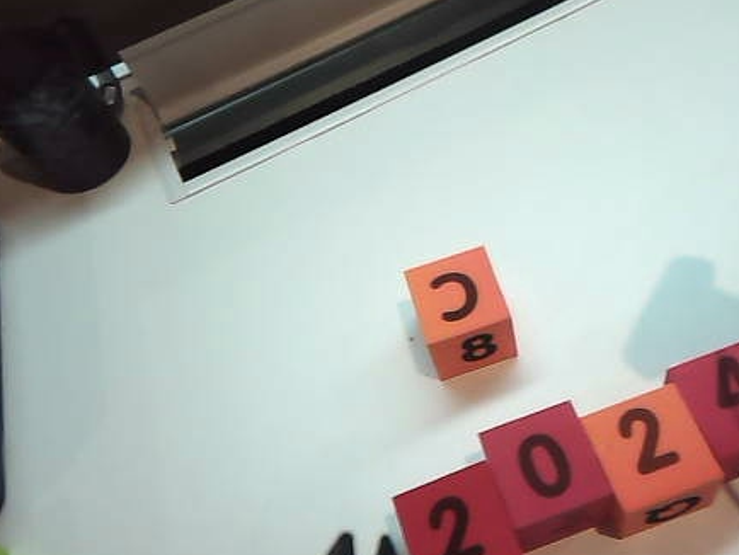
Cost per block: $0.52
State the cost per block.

$0.52 per block

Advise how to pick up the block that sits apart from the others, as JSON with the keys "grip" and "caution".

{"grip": "Close the fingers on two opposite side faces and lift straight up", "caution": "Avoid bumping the nearby row of blocks"}

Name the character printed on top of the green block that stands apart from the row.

The block standing apart is orange, not green, and its top shows a C-shaped character.

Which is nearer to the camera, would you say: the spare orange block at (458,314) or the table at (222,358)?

the spare orange block

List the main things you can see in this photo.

There are several orange and reddish-pink cubes with printed characters, a white surface, a dark rounded object and a pale-edged frame with a dark strip.

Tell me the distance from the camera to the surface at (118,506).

18.7 inches

